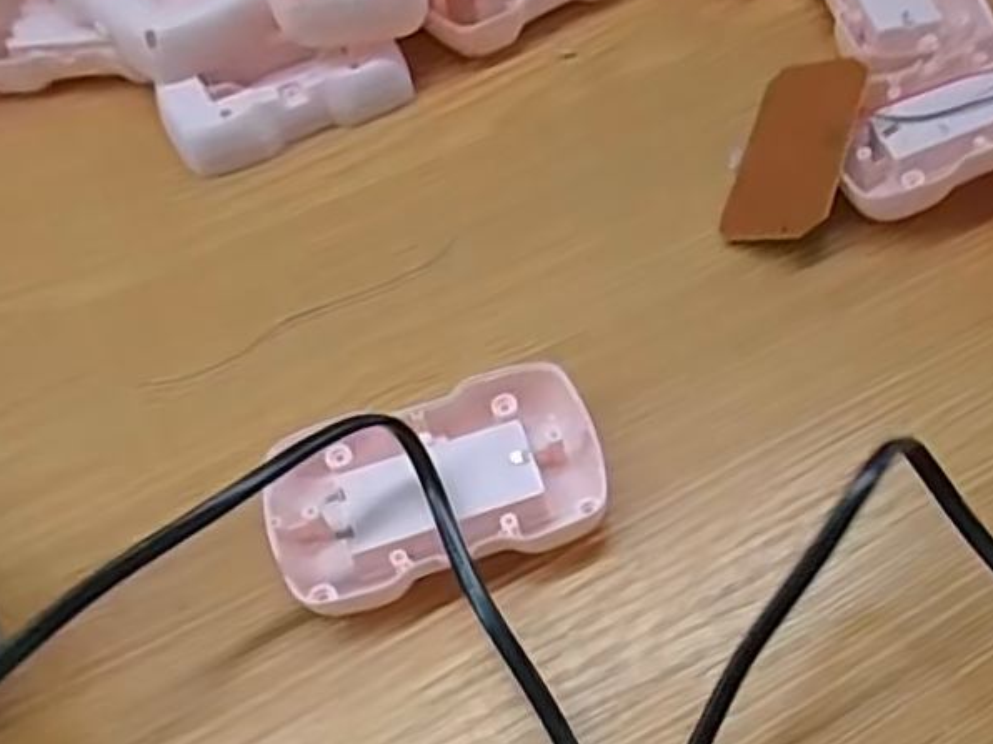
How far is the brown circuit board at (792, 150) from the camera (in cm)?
33.1
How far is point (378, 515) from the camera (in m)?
0.26
